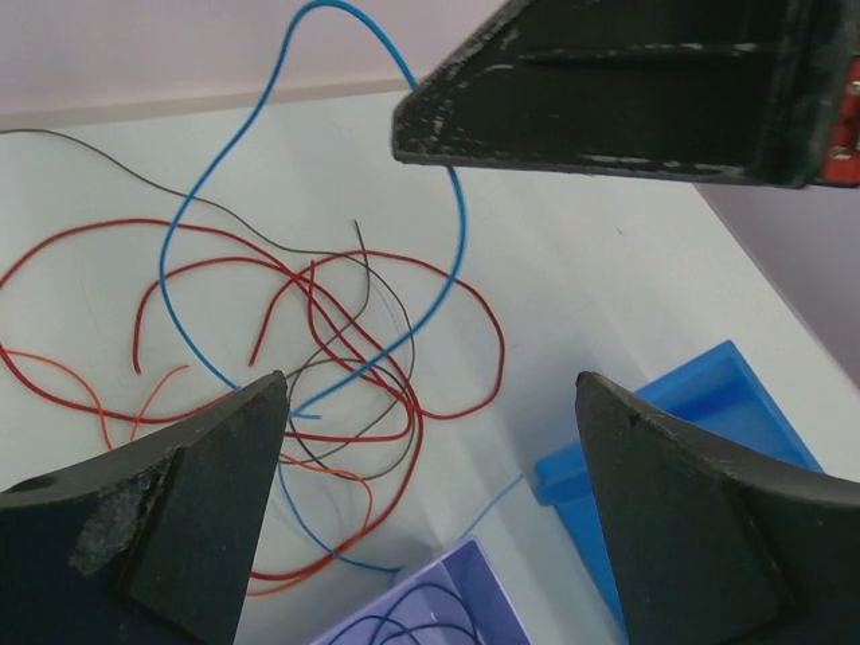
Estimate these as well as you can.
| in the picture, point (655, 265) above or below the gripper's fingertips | Above. |
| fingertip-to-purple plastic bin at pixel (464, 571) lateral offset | 2 cm to the right. |
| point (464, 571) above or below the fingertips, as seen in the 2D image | Below. |
